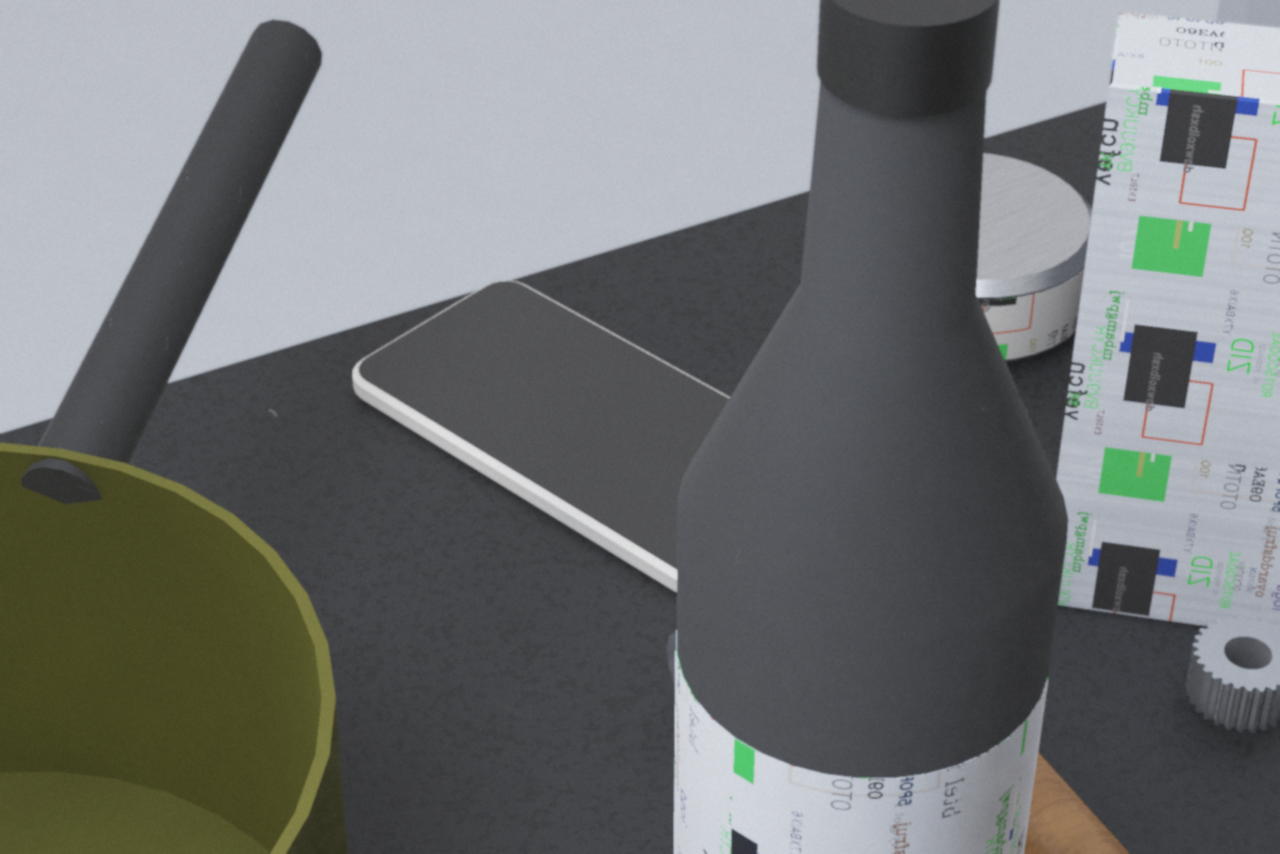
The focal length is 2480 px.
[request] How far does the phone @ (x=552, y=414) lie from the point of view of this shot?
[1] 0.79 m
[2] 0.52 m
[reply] 1
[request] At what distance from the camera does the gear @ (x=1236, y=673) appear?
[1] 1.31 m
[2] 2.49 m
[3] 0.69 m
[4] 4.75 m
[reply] 3
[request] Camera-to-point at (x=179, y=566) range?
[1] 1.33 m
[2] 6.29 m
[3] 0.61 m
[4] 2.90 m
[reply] 3
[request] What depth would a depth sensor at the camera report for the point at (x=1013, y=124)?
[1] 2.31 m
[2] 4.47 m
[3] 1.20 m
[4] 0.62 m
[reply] 1
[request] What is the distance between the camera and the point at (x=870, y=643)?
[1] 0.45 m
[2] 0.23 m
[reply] 1
